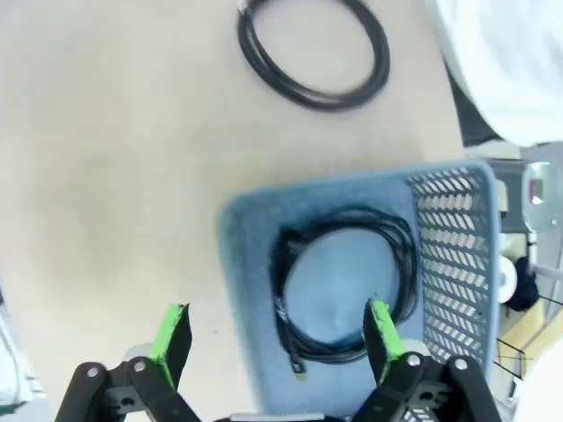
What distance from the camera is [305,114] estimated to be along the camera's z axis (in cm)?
32.7

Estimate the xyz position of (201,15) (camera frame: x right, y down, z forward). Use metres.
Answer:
(-0.085, -0.210, 0.301)

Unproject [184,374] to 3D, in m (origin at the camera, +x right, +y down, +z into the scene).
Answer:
(-0.109, 0.184, 0.326)

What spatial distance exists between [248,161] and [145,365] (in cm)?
25.4

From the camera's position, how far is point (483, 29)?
0.947ft

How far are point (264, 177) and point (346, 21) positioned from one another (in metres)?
0.206

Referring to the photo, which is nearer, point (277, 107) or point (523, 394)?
point (277, 107)

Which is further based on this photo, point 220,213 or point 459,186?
point 220,213

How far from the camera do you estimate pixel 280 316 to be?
0.327m

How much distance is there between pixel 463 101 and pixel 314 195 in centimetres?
24.7

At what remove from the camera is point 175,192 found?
313 mm

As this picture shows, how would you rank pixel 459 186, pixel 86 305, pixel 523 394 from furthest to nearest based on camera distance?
pixel 523 394 > pixel 86 305 > pixel 459 186

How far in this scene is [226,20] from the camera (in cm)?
30.6

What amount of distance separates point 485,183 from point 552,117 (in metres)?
0.186

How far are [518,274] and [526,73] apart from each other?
1.587 m

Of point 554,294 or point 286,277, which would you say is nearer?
point 286,277

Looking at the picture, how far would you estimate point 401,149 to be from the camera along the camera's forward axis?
1.138ft

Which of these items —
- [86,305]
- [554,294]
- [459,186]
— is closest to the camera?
[459,186]

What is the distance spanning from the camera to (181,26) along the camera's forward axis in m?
0.299

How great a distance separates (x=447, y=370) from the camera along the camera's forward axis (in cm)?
8.3

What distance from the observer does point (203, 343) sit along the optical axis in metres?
0.327

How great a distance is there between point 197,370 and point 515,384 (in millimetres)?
1957

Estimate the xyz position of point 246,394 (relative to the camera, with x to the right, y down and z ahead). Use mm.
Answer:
(-41, 214, 339)
